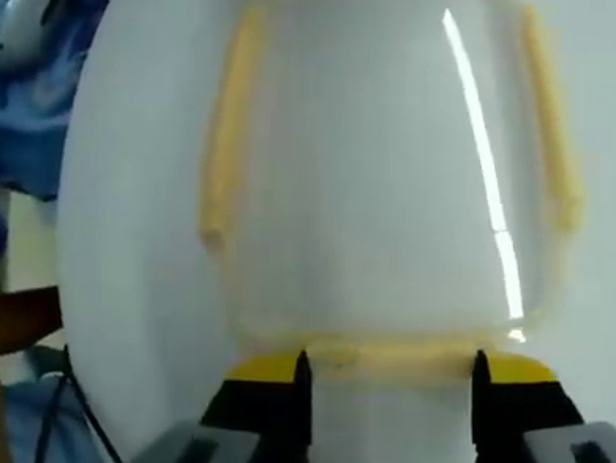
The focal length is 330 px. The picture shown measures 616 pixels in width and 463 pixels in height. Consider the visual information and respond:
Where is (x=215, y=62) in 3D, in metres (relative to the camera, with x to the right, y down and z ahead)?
(-0.053, -0.086, 0.155)

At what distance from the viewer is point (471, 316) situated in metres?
0.112

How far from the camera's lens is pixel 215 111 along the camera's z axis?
0.492 feet

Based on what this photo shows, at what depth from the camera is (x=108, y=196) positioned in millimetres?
163

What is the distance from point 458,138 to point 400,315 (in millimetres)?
75

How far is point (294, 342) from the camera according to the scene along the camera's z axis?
0.128m

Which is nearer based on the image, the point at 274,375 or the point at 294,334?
the point at 274,375

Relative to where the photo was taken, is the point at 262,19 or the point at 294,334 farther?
the point at 262,19

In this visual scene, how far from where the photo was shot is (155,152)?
157 mm

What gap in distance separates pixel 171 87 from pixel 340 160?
0.352ft

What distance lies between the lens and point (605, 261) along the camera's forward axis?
3.86 inches

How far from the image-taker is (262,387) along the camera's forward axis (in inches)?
3.29

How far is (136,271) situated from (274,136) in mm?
95

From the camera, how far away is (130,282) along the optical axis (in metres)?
0.152

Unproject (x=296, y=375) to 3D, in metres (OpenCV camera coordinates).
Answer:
(-0.005, 0.041, 0.090)

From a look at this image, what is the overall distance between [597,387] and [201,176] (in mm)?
204

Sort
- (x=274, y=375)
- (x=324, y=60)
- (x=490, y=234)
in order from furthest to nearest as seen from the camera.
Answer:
(x=324, y=60) > (x=490, y=234) > (x=274, y=375)

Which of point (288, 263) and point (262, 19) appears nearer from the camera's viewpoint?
point (288, 263)

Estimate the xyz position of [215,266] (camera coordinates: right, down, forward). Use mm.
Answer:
(-40, 15, 140)

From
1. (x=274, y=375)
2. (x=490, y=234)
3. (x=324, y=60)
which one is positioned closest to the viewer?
(x=274, y=375)

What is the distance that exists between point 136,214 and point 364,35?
0.466 ft

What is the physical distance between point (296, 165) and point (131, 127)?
0.107 meters

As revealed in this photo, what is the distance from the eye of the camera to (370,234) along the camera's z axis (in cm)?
12.5
